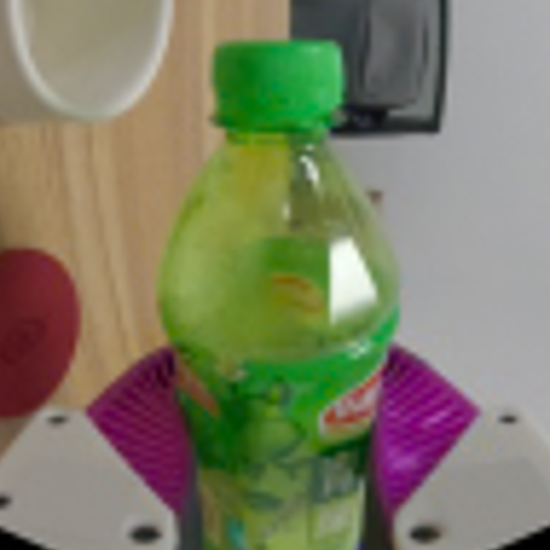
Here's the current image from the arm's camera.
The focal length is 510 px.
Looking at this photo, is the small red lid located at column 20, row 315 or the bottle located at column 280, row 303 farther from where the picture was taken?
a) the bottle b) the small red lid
b)
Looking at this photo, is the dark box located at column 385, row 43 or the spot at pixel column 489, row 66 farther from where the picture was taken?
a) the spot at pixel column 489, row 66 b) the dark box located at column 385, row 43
a)
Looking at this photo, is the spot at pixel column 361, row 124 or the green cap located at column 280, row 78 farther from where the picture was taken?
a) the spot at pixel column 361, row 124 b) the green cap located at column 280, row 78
a)
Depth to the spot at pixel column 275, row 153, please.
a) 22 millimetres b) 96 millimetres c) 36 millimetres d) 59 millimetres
b)
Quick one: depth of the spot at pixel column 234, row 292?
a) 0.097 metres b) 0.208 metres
a)
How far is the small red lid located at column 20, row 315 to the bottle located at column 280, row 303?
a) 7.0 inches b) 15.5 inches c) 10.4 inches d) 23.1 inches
a)
